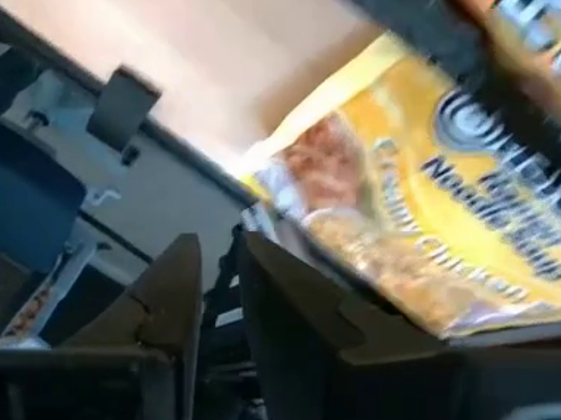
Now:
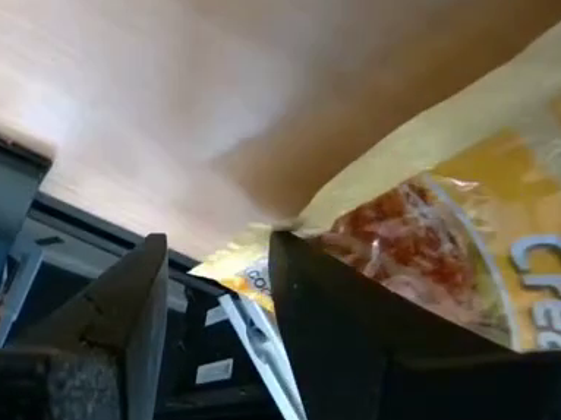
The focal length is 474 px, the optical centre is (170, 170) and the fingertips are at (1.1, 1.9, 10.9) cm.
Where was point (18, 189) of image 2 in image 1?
[139, 110]
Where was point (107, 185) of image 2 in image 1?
[187, 114]
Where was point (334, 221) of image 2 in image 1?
[297, 138]
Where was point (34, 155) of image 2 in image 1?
[153, 89]
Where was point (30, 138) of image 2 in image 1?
[152, 79]
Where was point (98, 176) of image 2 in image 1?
[183, 107]
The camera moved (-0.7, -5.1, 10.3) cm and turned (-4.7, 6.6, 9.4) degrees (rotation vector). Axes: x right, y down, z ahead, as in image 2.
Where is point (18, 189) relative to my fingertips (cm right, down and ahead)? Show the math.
In image 1: (139, 110)
Lens distortion: small
With the camera's turn undone = (139, 110) rotated by (4.7, -6.6, -9.4) degrees = (70, 80)
Disparity in y = 80 - 189 = -109 px
Pixels from centre = 80 - 170 = -90 px
Depth = (focal length × move down - pixels from centre × move ahead) / disparity = (474 × (-5.1) - (-90) × 10.3) / (-109) = (-2417.4 - (-927)) / (-109) = -1490.4 / (-109) = 13.7 cm
Right of the camera = (x - centre x) × depth / focal length = (18 - 170) × 13.7 / 474 = -4.4 cm
Down from the camera = (y - centre y) × depth / focal length = (189 - 170) × 13.7 / 474 = 0.5 cm
Offset = (right, down, depth) - fingertips = (-4.4, 0.5, 13.7) - (1.1, 1.9, 10.9) = (-5.5, -1.4, 2.8) cm
Would the fingertips close on that exact spot? no
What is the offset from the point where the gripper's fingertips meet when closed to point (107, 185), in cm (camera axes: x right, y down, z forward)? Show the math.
In image 1: (187, 114)
Lens distortion: small
With the camera's turn undone = (187, 114) rotated by (4.7, -6.6, -9.4) degrees = (120, 76)
Disparity in y = 76 - 185 = -109 px
Pixels from centre = 76 - 170 = -94 px
Depth = (focal length × move down - pixels from centre × move ahead) / disparity = (474 × (-5.1) - (-94) × 10.3) / (-109) = (-2417.4 - (-968.2)) / (-109) = -1449.2 / (-109) = 13.3 cm
Right of the camera = (x - centre x) × depth / focal length = (107 - 170) × 13.3 / 474 = -1.8 cm
Down from the camera = (y - centre y) × depth / focal length = (185 - 170) × 13.3 / 474 = 0.4 cm
Offset = (right, down, depth) - fingertips = (-1.8, 0.4, 13.3) - (1.1, 1.9, 10.9) = (-2.9, -1.5, 2.4) cm
Would the fingertips close on that exact spot? no
